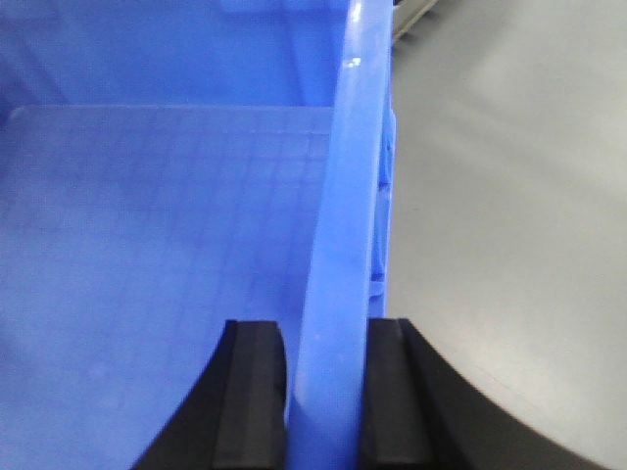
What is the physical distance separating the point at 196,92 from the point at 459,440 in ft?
0.988

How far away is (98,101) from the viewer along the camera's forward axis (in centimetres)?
35.5

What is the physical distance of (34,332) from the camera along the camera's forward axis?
0.997 ft

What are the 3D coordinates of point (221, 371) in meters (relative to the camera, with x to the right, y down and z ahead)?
(-0.017, 0.030, 0.094)

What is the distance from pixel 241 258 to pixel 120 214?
94 mm

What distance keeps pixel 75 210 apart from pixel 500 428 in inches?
13.17

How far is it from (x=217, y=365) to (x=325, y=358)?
0.025 metres

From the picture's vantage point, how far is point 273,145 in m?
0.350

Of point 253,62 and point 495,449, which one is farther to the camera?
point 253,62

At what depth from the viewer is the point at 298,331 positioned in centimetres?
33.3

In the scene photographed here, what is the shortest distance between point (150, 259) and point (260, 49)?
15.4cm

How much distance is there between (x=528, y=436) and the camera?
7.0cm

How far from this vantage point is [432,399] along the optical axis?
0.081m

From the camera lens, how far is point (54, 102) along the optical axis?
37.6cm

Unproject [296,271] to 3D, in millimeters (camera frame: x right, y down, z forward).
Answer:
(-9, 31, 287)

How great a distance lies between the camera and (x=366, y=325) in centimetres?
11.5

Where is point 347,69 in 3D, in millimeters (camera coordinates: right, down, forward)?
(12, -52, 168)

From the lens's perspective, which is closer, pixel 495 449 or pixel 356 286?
pixel 495 449

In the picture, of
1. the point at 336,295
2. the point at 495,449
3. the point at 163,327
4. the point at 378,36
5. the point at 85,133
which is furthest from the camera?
the point at 85,133

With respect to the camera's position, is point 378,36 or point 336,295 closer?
point 336,295

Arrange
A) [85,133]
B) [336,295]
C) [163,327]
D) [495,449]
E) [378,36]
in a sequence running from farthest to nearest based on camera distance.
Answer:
[85,133]
[163,327]
[378,36]
[336,295]
[495,449]

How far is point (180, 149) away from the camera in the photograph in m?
0.365

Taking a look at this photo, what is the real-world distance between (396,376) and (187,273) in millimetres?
227
